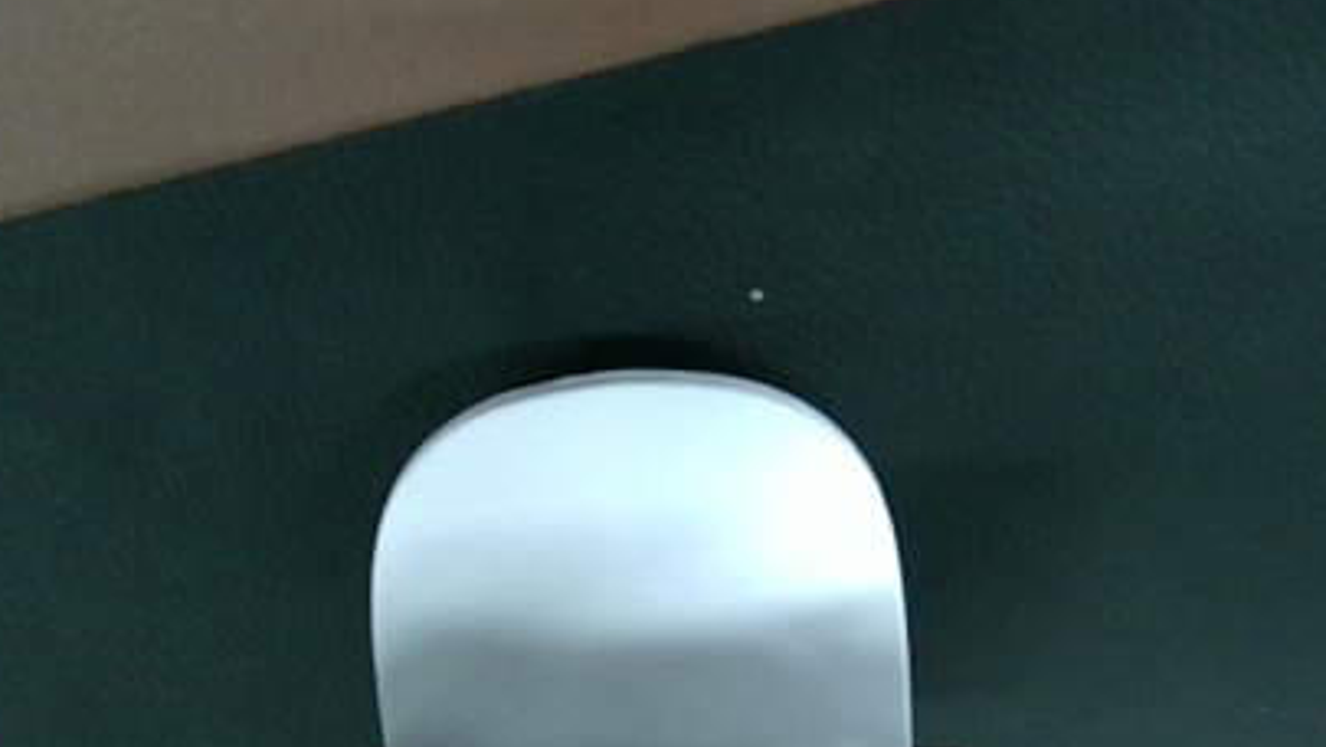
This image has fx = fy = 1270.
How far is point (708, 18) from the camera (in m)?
0.127
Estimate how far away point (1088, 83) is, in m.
0.133
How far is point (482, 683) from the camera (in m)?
0.145
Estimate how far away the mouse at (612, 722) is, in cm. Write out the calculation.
True size ~ 6.1 cm
Edges: (383, 739), (909, 702)
Size in the image = sqrt((909 - 383)**2 + (739 - 702)**2) = 527 px
Depth = focal length * true size / size in the image = 1270 * 6.1 / 527 = 14.7 cm
